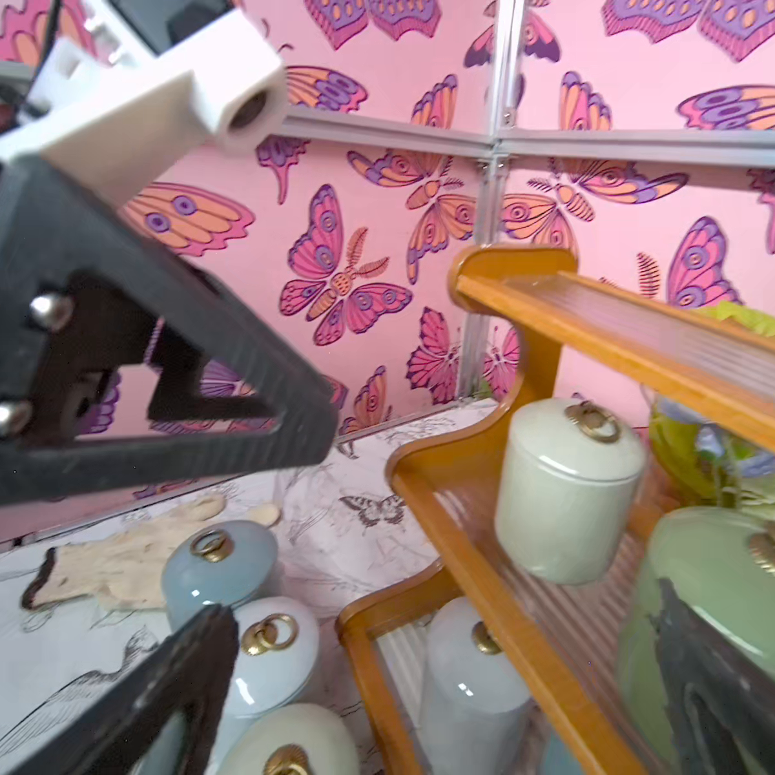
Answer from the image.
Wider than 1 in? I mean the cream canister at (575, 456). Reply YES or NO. YES.
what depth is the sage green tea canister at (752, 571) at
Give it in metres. Roughly 0.159 m.
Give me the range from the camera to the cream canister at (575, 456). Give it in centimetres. Roughly 22.1 cm.
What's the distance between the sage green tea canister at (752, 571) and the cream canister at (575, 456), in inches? Roughly 3.2 in.
